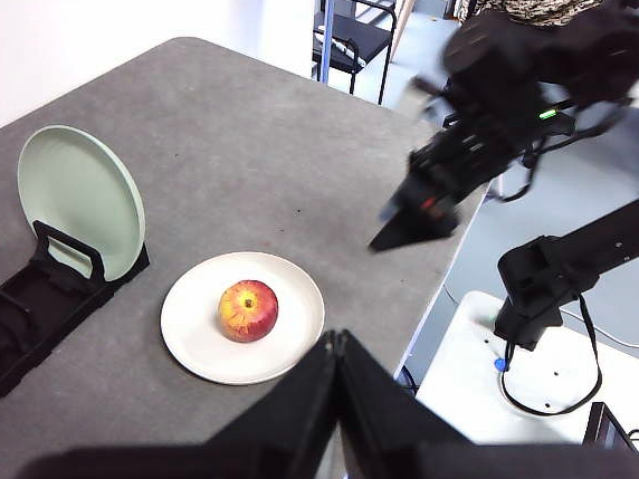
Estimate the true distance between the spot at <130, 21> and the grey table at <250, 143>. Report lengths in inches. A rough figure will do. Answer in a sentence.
The straight-line distance between the spot at <130, 21> and the grey table at <250, 143> is 15 inches.

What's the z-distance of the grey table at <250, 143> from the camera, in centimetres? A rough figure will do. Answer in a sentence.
The grey table at <250, 143> sits 91 centimetres from the camera.

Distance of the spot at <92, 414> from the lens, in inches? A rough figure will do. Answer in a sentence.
In this image, the depth of the spot at <92, 414> is roughly 22 inches.

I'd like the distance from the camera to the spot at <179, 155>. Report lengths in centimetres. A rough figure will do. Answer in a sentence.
From the lens, the spot at <179, 155> is about 87 centimetres away.

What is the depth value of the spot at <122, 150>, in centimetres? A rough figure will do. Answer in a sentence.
The spot at <122, 150> lies at roughly 87 centimetres from the camera.

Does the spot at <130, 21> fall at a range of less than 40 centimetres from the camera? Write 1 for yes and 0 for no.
0

